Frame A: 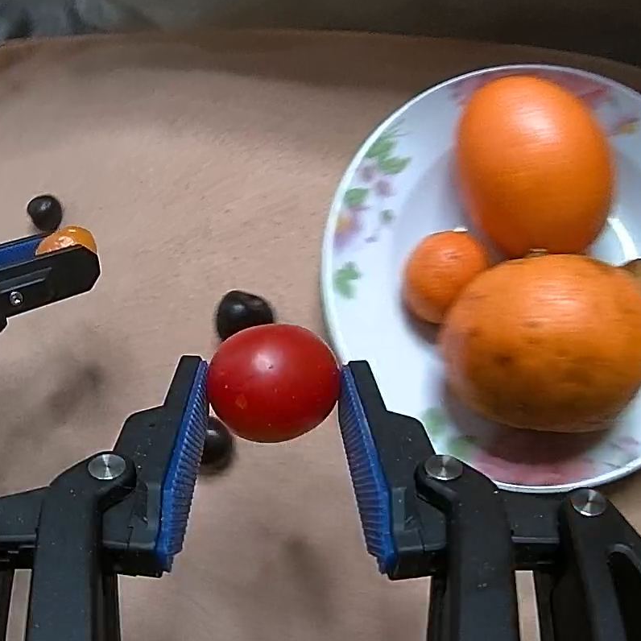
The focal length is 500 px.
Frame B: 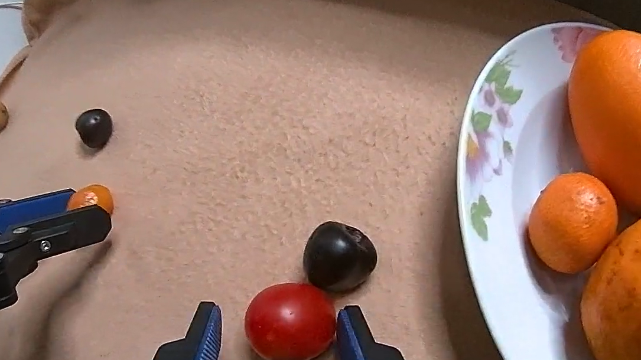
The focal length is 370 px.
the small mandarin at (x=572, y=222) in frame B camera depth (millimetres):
88
